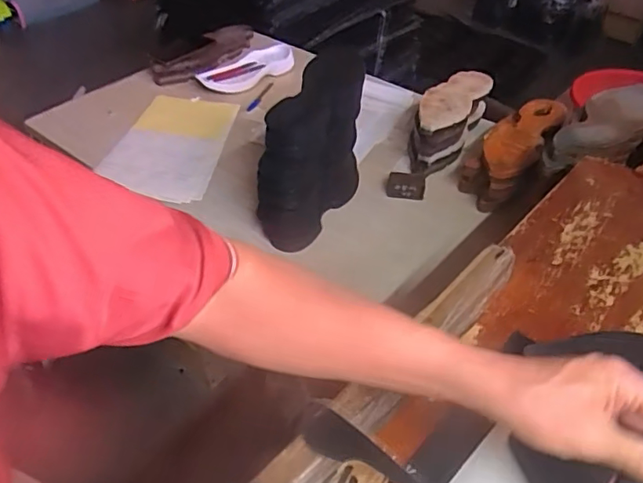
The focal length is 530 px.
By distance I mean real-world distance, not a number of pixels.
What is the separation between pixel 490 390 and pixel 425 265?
53.1 centimetres

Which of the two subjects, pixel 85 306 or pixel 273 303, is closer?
pixel 85 306

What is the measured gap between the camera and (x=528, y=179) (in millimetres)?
958

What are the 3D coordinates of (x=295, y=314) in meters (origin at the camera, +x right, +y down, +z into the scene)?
(-0.019, 0.052, 0.381)

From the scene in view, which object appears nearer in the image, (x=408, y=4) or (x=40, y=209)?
(x=40, y=209)

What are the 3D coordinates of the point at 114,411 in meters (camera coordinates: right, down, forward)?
(-0.575, 0.470, 1.469)

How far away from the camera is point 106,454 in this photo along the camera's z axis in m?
1.400

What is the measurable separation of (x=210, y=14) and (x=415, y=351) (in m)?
1.712

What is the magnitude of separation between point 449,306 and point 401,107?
795mm

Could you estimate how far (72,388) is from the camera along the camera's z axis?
58.41 inches

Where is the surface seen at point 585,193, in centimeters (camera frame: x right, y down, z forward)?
(34.7, -6.3, 69.7)

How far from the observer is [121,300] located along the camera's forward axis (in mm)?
305

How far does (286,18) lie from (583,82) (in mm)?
988

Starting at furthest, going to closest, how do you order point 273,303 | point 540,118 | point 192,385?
point 192,385
point 540,118
point 273,303

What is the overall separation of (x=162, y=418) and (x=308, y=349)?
1.244m

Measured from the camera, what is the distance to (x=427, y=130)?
38.64 inches

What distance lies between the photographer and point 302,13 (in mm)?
1809

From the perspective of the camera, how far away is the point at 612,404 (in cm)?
34.3

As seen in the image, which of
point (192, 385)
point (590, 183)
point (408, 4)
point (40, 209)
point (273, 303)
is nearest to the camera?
point (40, 209)

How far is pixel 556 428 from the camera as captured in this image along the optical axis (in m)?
0.340

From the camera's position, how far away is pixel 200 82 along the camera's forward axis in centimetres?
128.3

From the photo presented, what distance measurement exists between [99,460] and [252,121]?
0.967 meters

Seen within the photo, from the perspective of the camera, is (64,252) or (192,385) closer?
(64,252)
